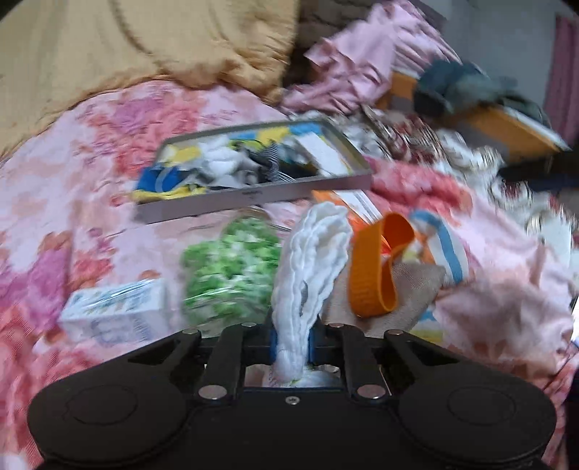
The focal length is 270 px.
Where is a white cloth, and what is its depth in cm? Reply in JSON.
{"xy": [311, 260], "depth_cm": 12.9}
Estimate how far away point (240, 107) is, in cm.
63.7
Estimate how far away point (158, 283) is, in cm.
23.6
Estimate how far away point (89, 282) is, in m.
0.252
